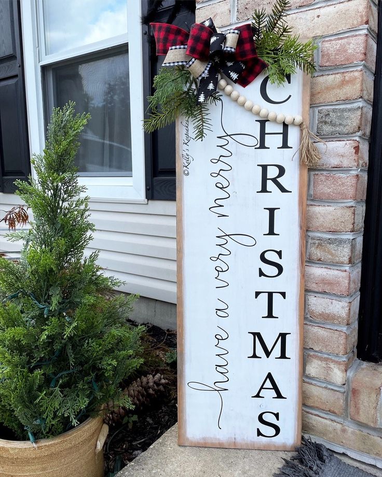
The 3D distance between the point at <360, 15> and the evergreen sprig seen at <177, 102> comes to 0.394 m.
Along the camera's viewing axis, the evergreen sprig seen at <177, 102> is 1.203 m out.
The depth of the jute tassel is 1.140 m.
The distance from the camera to the wooden bead garland seen at <280, 118> is 1.151 m.
Measured in 3D, the distance from the point at <299, 212> to the jute tassel seen at <309, 147> is 0.135 m.
The depth at the buffalo check ribbon is 1.131 m.
